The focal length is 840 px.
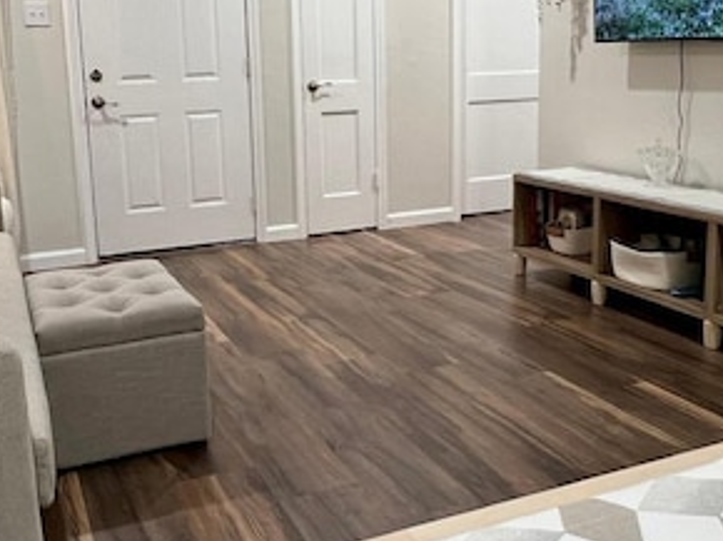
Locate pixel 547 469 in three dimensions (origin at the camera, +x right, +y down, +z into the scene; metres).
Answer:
(0.49, 0.52, 2.33)

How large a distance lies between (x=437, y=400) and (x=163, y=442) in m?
0.89

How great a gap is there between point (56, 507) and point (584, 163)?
296 centimetres

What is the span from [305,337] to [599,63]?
1.92 m

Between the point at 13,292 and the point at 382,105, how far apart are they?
316cm

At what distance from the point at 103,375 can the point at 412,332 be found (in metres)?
1.45

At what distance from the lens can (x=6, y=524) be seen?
1.38 metres

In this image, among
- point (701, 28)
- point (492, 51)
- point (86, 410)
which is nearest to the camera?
point (86, 410)

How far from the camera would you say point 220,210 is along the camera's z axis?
492 centimetres

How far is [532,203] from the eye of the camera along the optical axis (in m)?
4.08

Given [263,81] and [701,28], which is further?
[263,81]

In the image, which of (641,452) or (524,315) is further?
(524,315)

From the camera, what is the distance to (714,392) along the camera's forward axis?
2.82 meters

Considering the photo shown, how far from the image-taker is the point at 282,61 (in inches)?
190

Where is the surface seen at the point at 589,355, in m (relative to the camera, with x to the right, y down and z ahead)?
(0.82, 0.30, 3.14)

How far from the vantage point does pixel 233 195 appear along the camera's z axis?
16.2 feet

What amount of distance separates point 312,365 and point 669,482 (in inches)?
77.0

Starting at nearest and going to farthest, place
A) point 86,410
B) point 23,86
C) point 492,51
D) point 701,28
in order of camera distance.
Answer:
point 86,410
point 701,28
point 23,86
point 492,51

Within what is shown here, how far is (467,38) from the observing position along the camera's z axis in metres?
5.30

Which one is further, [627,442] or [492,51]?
[492,51]

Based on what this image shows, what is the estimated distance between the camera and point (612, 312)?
360 cm

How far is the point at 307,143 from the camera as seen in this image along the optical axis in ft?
16.4

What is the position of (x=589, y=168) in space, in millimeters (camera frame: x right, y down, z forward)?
(1102, -506, 4127)
